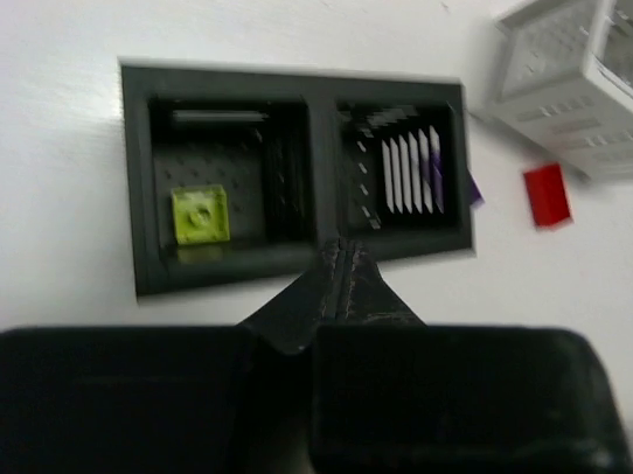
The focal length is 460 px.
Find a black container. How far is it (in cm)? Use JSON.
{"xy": [318, 159], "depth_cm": 23.9}
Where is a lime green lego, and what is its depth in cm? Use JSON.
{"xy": [201, 206], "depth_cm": 29.5}
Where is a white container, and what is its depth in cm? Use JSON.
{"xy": [605, 83], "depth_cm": 34.1}
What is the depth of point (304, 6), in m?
0.38
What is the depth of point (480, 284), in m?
0.45
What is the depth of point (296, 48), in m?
0.37
